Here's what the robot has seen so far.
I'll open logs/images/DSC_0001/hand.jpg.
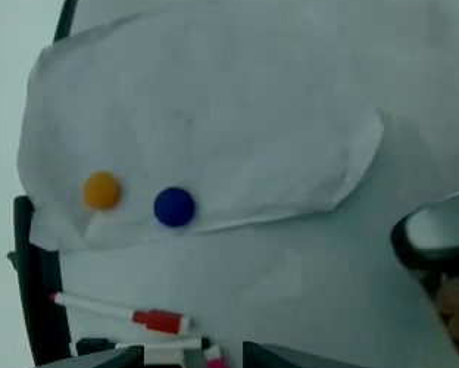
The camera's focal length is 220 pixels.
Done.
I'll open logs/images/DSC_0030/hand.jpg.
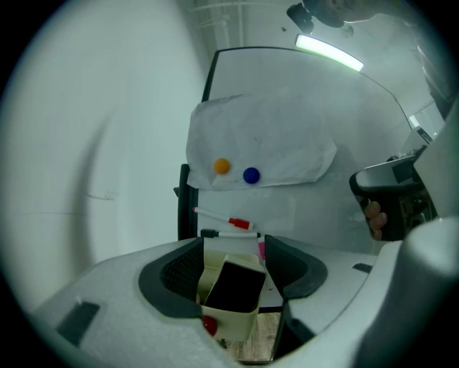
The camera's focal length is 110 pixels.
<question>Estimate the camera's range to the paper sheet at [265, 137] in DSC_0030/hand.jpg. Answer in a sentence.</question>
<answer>I'd estimate 19.2 cm.</answer>
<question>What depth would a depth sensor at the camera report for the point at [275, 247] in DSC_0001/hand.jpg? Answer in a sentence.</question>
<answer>It's roughly 16.4 cm from the lens.</answer>
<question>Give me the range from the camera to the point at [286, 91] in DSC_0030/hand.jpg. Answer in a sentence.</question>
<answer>That's 18.0 cm.</answer>
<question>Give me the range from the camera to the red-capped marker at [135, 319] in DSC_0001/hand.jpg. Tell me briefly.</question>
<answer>Approximately 13.0 cm.</answer>
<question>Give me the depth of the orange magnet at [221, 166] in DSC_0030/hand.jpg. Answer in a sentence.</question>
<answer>I'd estimate 19.7 cm.</answer>
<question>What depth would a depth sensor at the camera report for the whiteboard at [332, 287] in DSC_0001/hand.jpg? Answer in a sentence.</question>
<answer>I'd estimate 16.0 cm.</answer>
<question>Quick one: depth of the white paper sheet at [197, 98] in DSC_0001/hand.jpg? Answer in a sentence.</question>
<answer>It's about 17.4 cm away.</answer>
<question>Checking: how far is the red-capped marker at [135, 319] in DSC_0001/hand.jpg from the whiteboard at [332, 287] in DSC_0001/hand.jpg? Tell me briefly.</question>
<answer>About 15.4 cm, straight-line.</answer>
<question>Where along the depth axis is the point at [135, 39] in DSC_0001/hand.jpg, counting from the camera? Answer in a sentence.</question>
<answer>The point at [135, 39] in DSC_0001/hand.jpg sits about 17.8 cm away.</answer>
